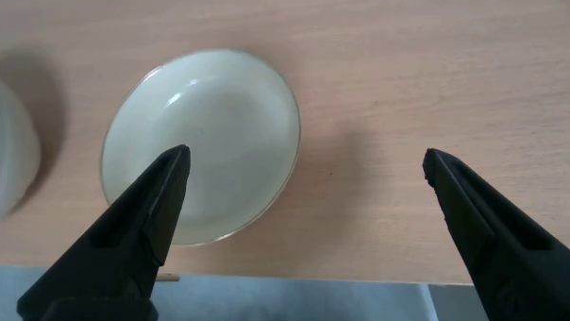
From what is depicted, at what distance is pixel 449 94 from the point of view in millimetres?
239

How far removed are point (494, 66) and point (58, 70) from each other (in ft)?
1.390

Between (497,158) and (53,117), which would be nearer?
(497,158)

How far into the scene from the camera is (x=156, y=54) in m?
0.319

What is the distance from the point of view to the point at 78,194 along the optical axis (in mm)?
261

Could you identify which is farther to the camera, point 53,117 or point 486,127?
point 53,117

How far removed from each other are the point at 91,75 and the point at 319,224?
285mm

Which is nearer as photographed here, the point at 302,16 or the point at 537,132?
the point at 537,132

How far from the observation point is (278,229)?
0.715ft

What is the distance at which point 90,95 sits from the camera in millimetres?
311

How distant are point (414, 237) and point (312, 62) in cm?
16.8

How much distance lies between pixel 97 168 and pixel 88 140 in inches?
1.41

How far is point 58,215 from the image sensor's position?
0.840ft

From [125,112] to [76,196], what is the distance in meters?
0.082

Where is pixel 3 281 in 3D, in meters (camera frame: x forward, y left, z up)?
(0.241, 0.219, -0.094)

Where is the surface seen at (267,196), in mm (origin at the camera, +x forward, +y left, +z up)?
(221, 12, -26)

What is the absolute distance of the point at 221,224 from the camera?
215mm

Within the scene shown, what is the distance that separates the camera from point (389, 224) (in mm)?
206

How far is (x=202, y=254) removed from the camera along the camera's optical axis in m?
0.219

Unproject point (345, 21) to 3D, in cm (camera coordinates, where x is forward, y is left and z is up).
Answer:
(29.1, -5.7, 13.1)

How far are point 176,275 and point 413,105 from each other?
0.219 meters
